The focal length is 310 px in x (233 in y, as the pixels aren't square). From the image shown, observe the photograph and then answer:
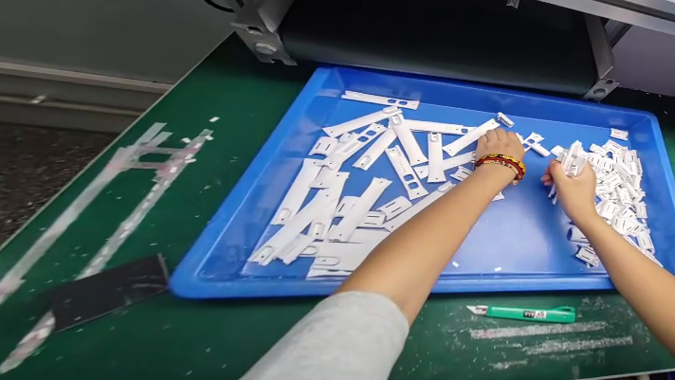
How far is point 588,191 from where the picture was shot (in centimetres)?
33.1

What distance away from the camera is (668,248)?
348 millimetres

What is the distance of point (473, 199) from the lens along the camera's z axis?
0.331m

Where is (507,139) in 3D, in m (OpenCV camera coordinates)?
(0.209, -0.082, 0.426)

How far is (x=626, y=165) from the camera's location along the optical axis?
402 millimetres

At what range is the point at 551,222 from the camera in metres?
0.422

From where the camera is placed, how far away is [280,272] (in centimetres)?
47.9

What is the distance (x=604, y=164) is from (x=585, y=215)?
180 millimetres

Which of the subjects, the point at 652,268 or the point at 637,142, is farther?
the point at 637,142

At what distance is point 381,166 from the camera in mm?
507

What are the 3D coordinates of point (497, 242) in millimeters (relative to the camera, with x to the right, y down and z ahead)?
(189, 111, 431)

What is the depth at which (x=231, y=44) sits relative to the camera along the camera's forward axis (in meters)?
0.614

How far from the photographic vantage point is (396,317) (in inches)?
9.85

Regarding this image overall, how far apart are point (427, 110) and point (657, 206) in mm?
451

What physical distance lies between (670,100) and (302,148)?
0.762m

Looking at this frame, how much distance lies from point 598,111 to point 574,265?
0.353 m

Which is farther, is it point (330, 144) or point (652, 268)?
point (330, 144)

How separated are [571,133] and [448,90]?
0.247 metres

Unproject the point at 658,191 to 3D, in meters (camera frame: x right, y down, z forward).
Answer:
(0.465, 0.041, 0.364)

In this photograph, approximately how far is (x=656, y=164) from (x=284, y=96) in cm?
62.1
